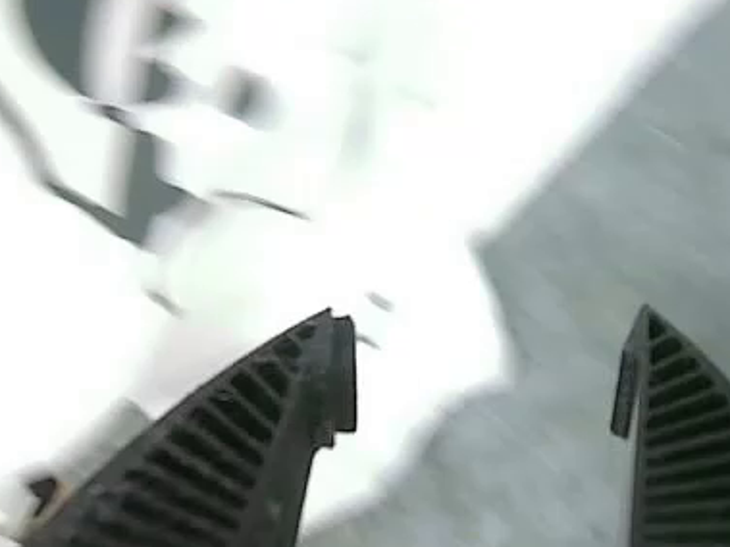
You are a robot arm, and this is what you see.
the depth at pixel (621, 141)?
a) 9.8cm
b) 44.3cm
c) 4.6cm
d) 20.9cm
d
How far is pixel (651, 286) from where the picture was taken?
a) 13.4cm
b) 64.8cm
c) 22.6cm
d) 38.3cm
c
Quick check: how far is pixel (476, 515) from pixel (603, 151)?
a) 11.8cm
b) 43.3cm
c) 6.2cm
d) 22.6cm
a
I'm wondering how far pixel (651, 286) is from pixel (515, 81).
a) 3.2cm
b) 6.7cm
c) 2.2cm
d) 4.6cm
b
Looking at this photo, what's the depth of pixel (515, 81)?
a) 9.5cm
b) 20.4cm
b
